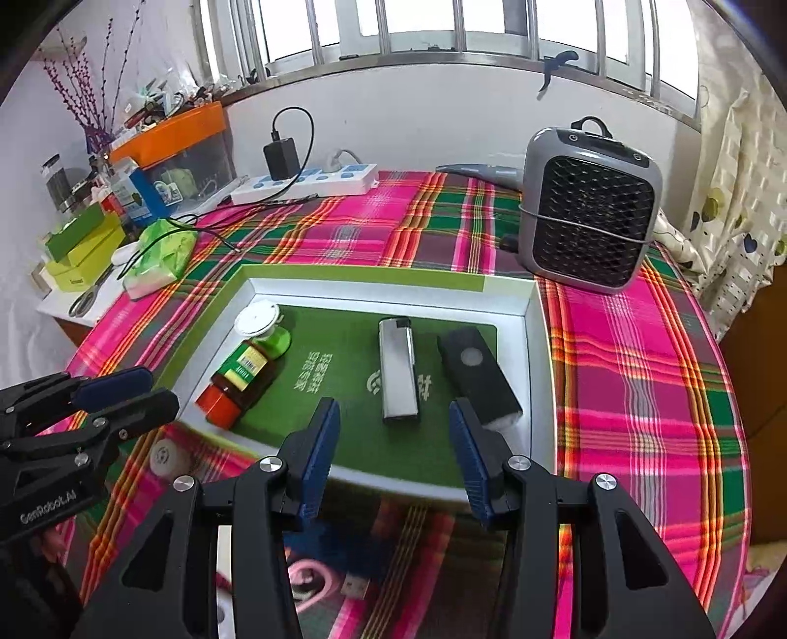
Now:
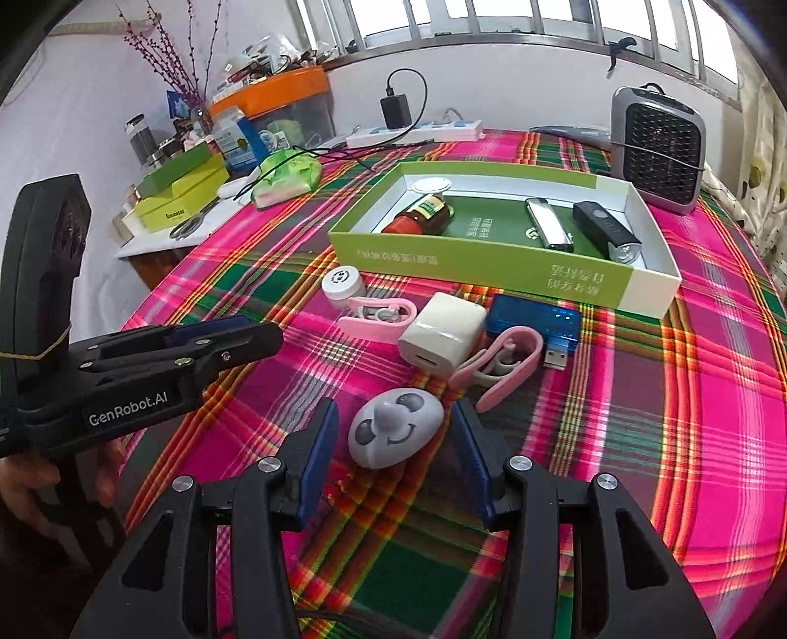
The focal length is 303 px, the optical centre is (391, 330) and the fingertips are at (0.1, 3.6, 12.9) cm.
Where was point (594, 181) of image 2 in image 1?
[482, 281]
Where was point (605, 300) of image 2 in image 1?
[444, 506]
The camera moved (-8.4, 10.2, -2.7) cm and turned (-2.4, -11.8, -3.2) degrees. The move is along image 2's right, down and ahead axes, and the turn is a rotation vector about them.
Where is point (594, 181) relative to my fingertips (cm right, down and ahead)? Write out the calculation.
In image 1: (482, 281)
Lens distortion: too large to triangulate
Depth ≈ 20.8 cm
Right of the camera ≈ 18.7 cm
Down from the camera ≈ -13.8 cm
Offset = (right, down, depth) - fingertips = (18.7, -13.8, 20.8) - (0.1, 3.6, 12.9) = (18.6, -17.4, 7.9) cm
Between the fingers? no
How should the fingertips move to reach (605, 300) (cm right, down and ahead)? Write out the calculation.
In image 1: (444, 506)
Lens distortion: too large to triangulate
Depth ≈ 15.1 cm
Right of the camera ≈ 13.0 cm
Down from the camera ≈ -1.8 cm
Offset = (right, down, depth) - fingertips = (13.0, -1.8, 15.1) - (0.1, 3.6, 12.9) = (12.9, -5.4, 2.2) cm
Between the fingers? no
